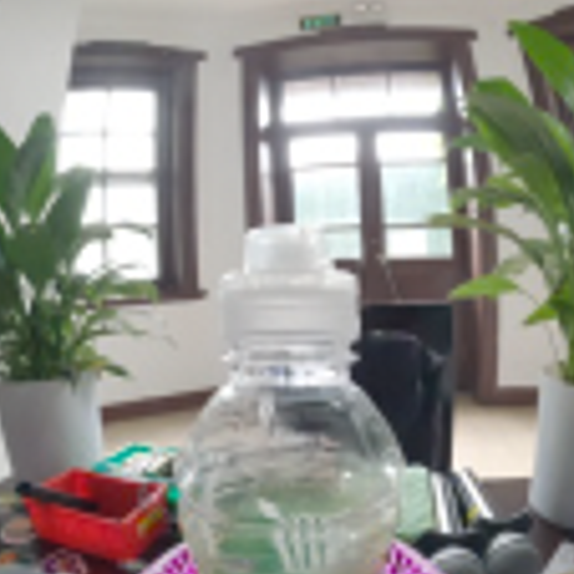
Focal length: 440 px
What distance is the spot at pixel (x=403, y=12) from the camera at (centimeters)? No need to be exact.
287 cm
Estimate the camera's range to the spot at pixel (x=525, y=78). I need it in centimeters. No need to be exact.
268 cm
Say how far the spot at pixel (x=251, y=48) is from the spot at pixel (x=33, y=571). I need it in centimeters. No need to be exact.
360 cm
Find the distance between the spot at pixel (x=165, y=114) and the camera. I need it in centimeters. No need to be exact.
335 cm
